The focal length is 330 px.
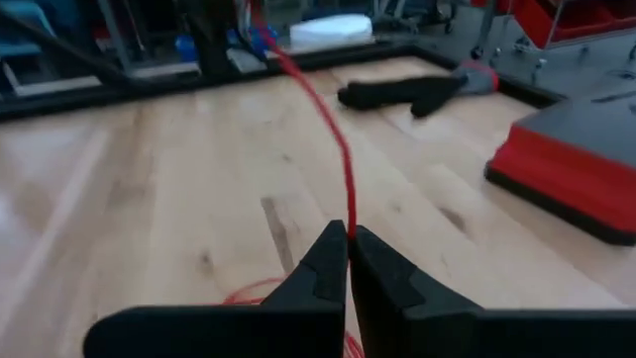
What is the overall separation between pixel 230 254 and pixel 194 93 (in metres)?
0.372

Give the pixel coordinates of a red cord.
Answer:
(349,184)

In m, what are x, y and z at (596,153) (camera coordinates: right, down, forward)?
(0.191, -0.018, 0.222)

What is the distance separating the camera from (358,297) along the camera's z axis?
0.286ft

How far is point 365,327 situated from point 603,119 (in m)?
0.291

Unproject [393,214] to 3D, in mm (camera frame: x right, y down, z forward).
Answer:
(60, 29, 260)

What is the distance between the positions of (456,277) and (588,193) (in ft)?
0.383

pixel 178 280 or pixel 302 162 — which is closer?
pixel 178 280

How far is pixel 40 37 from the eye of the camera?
17.01 inches

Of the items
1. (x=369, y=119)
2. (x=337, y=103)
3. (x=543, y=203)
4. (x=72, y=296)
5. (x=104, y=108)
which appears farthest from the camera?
(x=104, y=108)

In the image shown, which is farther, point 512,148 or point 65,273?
point 512,148

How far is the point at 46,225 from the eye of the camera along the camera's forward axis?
27.6 centimetres

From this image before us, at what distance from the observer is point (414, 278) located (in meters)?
0.068

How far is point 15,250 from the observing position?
253mm

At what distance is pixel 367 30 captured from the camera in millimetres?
1647

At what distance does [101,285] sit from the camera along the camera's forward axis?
219mm

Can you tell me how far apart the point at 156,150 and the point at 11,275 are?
180 mm

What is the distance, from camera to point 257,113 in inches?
17.41
